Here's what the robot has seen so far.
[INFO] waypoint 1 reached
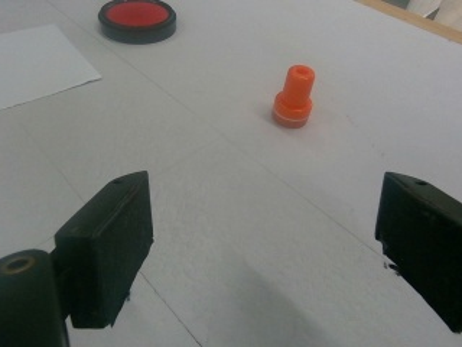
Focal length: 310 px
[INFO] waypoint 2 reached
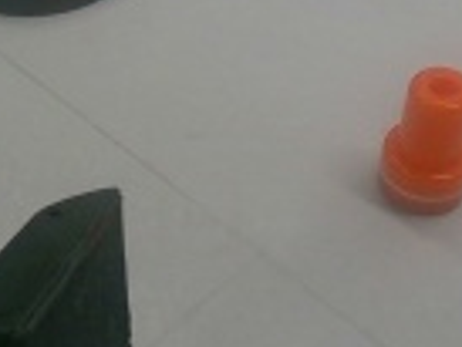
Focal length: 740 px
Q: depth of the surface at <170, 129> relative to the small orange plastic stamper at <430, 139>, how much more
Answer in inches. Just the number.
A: 1.7
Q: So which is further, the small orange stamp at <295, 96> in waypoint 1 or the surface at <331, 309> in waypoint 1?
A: small orange stamp at <295, 96> in waypoint 1
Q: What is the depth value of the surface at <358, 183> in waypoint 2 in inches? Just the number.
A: 8.4
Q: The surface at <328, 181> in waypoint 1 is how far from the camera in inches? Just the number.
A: 7.5
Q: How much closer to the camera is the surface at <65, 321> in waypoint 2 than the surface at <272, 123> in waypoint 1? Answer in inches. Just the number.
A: 5.6
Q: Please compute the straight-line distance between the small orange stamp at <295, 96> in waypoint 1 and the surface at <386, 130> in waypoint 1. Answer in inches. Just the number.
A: 3.0
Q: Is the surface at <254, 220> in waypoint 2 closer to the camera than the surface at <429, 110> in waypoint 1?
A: yep
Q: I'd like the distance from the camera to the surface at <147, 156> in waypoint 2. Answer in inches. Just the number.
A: 8.8
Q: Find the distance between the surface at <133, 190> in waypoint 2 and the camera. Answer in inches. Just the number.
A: 8.5
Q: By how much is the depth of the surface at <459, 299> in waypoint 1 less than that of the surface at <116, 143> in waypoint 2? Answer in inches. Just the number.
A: 6.5
